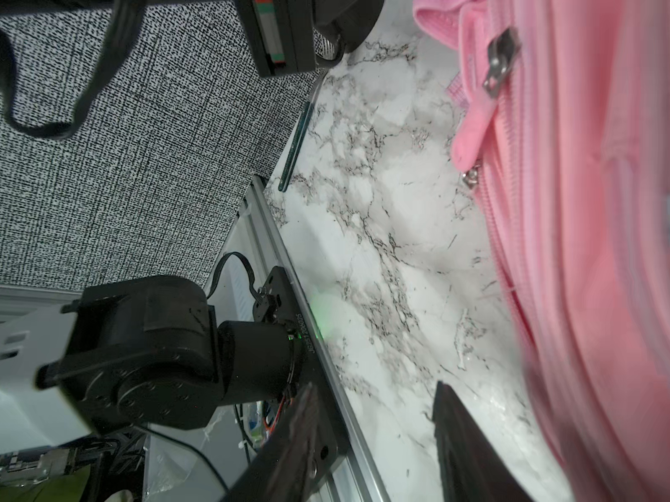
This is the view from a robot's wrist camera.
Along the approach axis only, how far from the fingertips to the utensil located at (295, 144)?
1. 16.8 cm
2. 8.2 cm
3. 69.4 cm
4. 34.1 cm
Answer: 4.
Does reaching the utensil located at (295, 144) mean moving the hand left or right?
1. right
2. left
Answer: 2.
